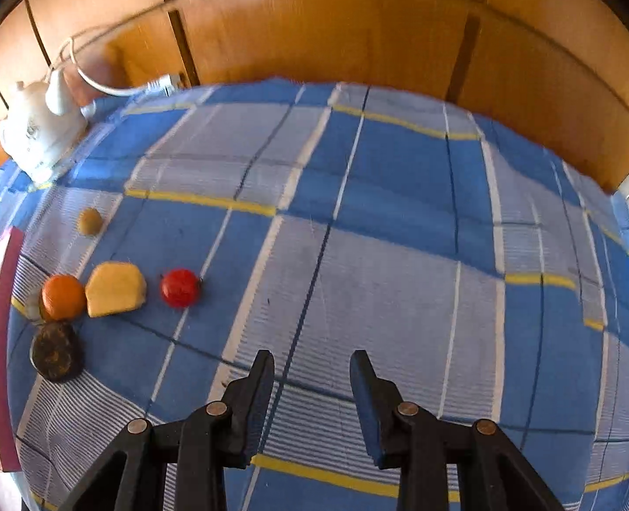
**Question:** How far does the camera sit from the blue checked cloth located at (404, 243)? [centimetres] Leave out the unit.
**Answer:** 18.1

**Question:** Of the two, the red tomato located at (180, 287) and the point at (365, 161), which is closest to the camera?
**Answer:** red tomato located at (180, 287)

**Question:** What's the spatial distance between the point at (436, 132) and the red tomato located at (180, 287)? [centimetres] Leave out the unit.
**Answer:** 28.0

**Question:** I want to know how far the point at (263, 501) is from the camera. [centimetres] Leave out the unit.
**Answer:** 9.9

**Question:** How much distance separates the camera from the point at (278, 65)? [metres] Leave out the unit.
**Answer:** 0.311

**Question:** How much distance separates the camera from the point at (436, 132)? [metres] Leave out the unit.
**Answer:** 0.249

